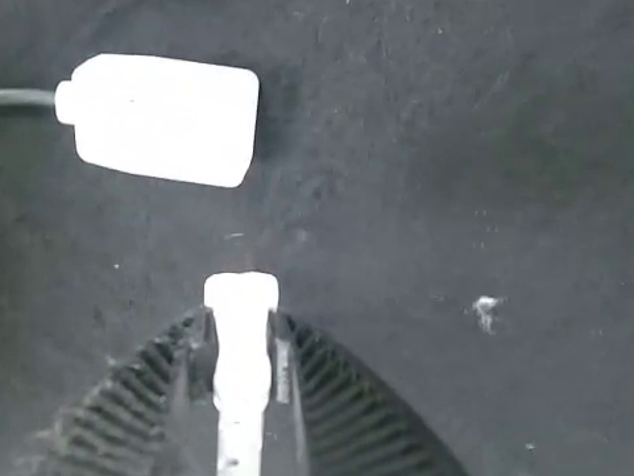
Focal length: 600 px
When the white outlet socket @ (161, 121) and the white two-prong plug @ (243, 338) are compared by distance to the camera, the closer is the white two-prong plug.
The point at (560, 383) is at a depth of 23 centimetres.
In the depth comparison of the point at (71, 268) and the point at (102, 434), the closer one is the point at (102, 434).
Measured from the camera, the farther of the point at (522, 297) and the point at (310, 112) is the point at (522, 297).
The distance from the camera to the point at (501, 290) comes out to 21 centimetres.
